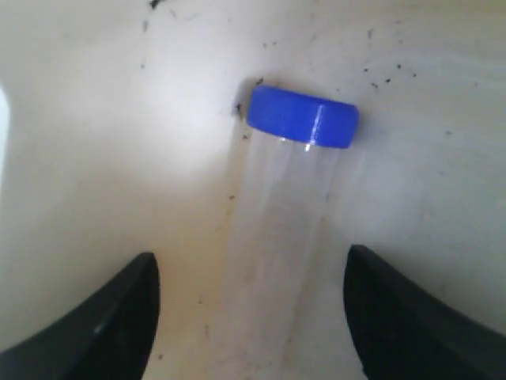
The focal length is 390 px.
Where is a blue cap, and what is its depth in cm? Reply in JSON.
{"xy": [296, 116], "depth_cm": 11.1}
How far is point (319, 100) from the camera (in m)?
0.110
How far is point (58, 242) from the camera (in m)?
0.099
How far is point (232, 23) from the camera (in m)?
0.105
